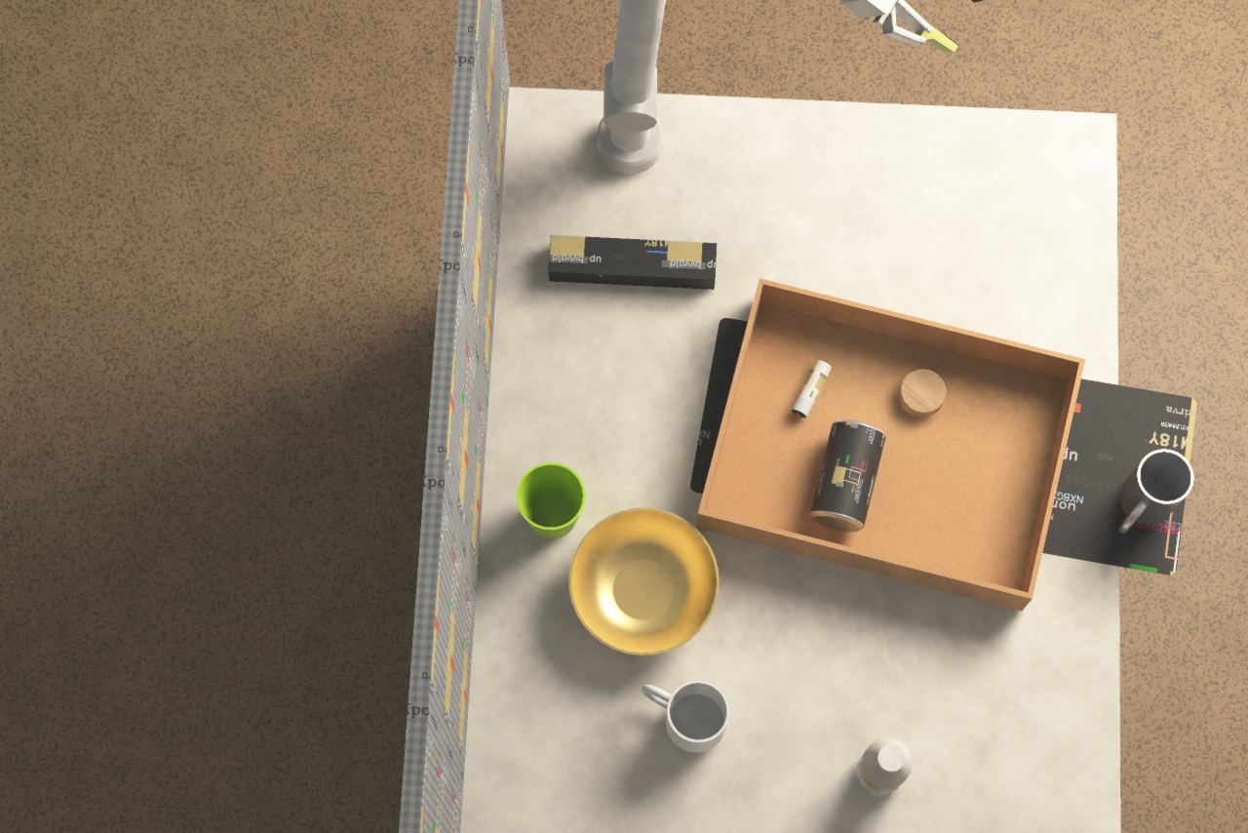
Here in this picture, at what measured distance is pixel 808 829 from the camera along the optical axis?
2.836 m

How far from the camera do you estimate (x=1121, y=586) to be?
12.114 ft

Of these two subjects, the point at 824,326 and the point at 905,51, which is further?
the point at 905,51

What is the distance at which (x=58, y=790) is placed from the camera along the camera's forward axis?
361.1 centimetres

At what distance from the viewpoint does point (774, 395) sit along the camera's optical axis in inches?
117.02

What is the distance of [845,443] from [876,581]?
0.171 meters

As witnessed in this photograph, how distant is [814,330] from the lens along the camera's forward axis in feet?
9.824

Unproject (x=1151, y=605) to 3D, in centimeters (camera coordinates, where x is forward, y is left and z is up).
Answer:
(368.5, -79.6, -28.5)

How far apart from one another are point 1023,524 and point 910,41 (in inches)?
24.30

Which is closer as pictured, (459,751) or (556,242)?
(459,751)

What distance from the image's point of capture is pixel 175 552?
370.7cm

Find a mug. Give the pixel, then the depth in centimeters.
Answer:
(1154, 488), 293.9 centimeters

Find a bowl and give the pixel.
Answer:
[643,581]

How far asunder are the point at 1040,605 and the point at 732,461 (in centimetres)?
40.5

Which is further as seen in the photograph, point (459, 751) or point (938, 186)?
point (938, 186)

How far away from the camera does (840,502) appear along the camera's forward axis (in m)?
2.869

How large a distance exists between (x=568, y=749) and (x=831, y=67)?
1.475m

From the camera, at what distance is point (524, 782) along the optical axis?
2851 millimetres

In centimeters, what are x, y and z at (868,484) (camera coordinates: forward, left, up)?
(288.6, -28.9, -8.0)
